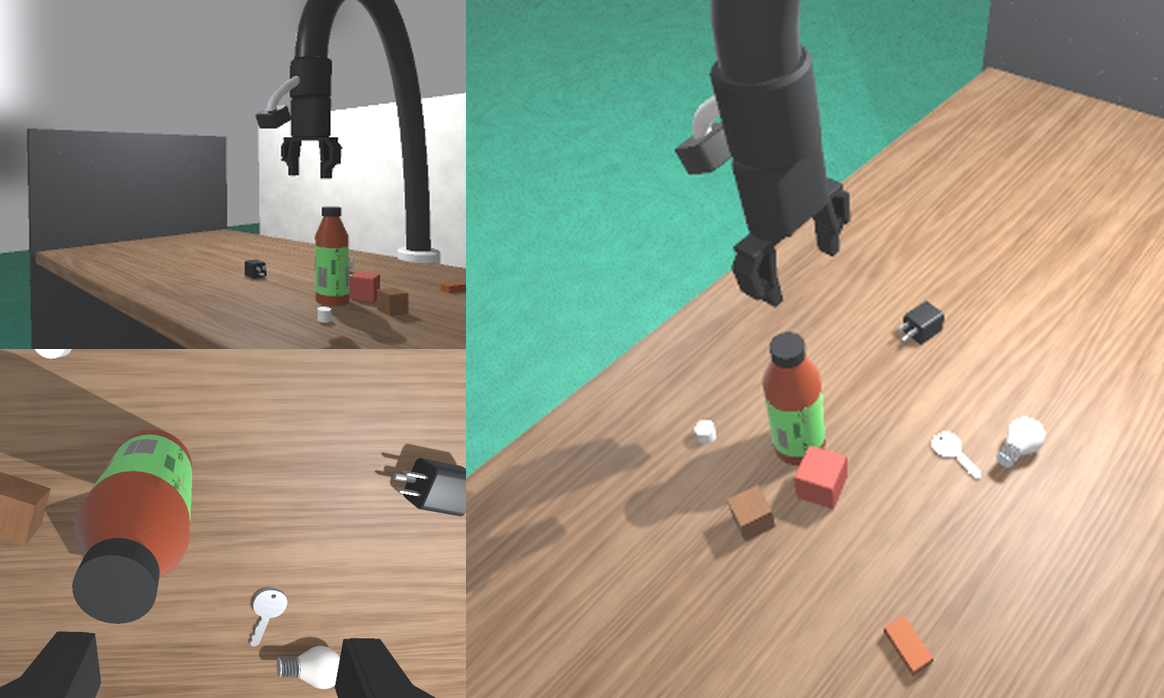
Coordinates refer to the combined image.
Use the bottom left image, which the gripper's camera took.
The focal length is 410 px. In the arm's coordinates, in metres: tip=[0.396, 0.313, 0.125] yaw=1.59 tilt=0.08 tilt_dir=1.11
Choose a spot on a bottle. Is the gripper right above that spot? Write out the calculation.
Bottle: at (133, 527)
Spot straight below the gripper: (206, 451)
Offset right in the picture ≈ -0.031 m
Offset up in the picture ≈ 0.004 m
Picture right, in the arm's axes = (cos(yaw), sin(yaw)) = (cos(1.59), sin(1.59)) = (-0.019, 1.000)
Picture up, in the arm's axes = (-sin(yaw), cos(yaw)) = (-1.000, -0.019)
Move = offset right × picture right + offset up × picture up = -0.031 × (-0.019, 1.000) + 0.004 × (-1.000, -0.019) = (-0.003, -0.031) m
New position = tip + move = (0.396, 0.313) + (-0.003, -0.031) = (0.393, 0.282) m
Length of the move = √((-0.003)² + (-0.031)²) = 0.031 m
Lined up (within 0.02 m)? 0.031 ≥ 0.02, so no
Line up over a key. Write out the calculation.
Key: at (266, 610)
Spot straight below the gripper: (206, 451)
Offset right in the picture ≈ 0.051 m
Offset up in the picture ≈ -0.132 m
Picture right, in the arm's axes = (cos(yaw), sin(yaw)) = (cos(1.59), sin(1.59)) = (-0.019, 1.000)
Picture up, in the arm's axes = (-sin(yaw), cos(yaw)) = (-1.000, -0.019)
Move = offset right × picture right + offset up × picture up = 0.051 × (-0.019, 1.000) + (-0.132) × (-1.000, -0.019) = (0.131, 0.054) m
New position = tip + move = (0.396, 0.313) + (0.131, 0.054) = (0.527, 0.367) m
Length of the move = √(0.131² + 0.054²) = 0.142 m
Already lined up (within 0.02 m)? 0.142 ≥ 0.02, so no
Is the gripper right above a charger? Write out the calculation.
Charger: at (435, 486)
Spot straight below the gripper: (206, 451)
Offset right in the picture ≈ 0.152 m
Offset up in the picture ≈ -0.012 m
Picture right, in the arm's axes = (cos(yaw), sin(yaw)) = (cos(1.59), sin(1.59)) = (-0.019, 1.000)
Picture up, in the arm's axes = (-sin(yaw), cos(yaw)) = (-1.000, -0.019)
Move = offset right × picture right + offset up × picture up = 0.152 × (-0.019, 1.000) + (-0.012) × (-1.000, -0.019) = (0.009, 0.152) m
New position = tip + move = (0.396, 0.313) + (0.009, 0.152) = (0.405, 0.465) m
Length of the move = √(0.009² + 0.152²) = 0.152 m
Lined up (within 0.02 m)? 0.152 ≥ 0.02, so no
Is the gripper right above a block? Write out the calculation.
Block: at (21, 508)
Spot straight below the gripper: (206, 451)
Offset right in the picture ≈ -0.116 m
Offset up in the picture ≈ -0.030 m
Picture right, in the arm's axes = (cos(yaw), sin(yaw)) = (cos(1.59), sin(1.59)) = (-0.019, 1.000)
Picture up, in the arm's axes = (-sin(yaw), cos(yaw)) = (-1.000, -0.019)
Move = offset right × picture right + offset up × picture up = -0.116 × (-0.019, 1.000) + (-0.030) × (-1.000, -0.019) = (0.032, -0.115) m
New position = tip + move = (0.396, 0.313) + (0.032, -0.115) = (0.428, 0.198) m
Length of the move = √(0.032² + (-0.115)²) = 0.119 m
Lined up (within 0.02 m)? 0.119 ≥ 0.02, so no
